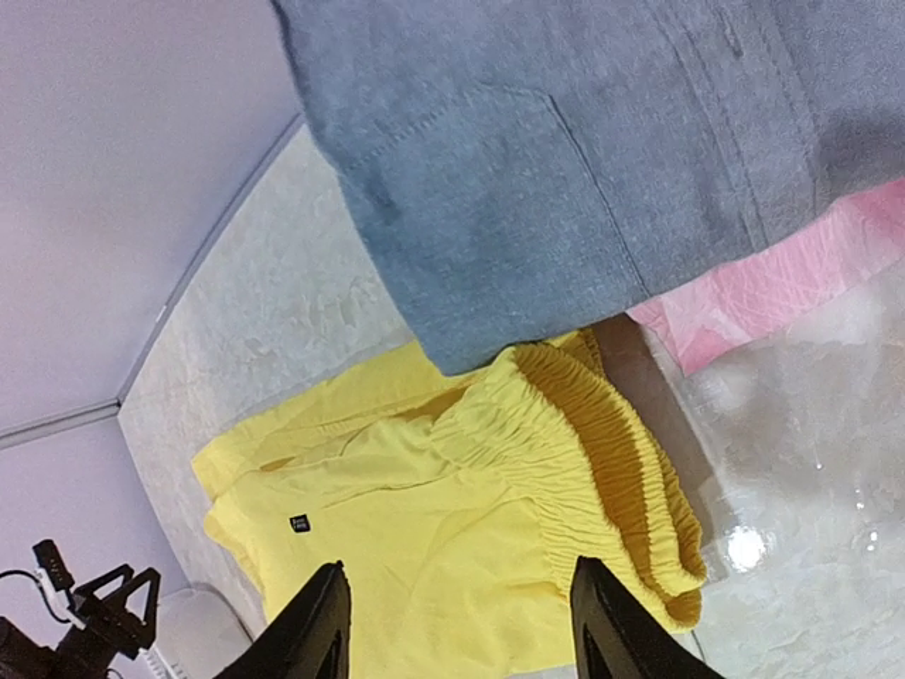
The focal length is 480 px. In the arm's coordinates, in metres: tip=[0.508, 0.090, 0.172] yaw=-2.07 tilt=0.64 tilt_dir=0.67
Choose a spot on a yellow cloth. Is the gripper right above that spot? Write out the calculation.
Yellow cloth: pixel (460, 494)
Where the gripper would land: (619, 419)
Gap right in the image ~ -0.079 m
Gap up in the image ~ -0.057 m
Image right, in the arm's axes = (cos(yaw), sin(yaw)) = (cos(-2.07), sin(-2.07)) = (-0.479, -0.878)
Image up, in the arm's axes = (-sin(yaw), cos(yaw)) = (0.878, -0.479)
Move = gap right * image right + gap up * image up = -0.079 * (-0.479, -0.878) + (-0.057) * (0.878, -0.479) = (-0.012, 0.097) m
Target = tip + move = (0.508, 0.090) + (-0.012, 0.097) = (0.496, 0.187) m
Length of the move = sqrt((-0.012)**2 + 0.097**2) = 0.098 m
Lined up (within 0.02 m)? 0.098 >= 0.02, so no
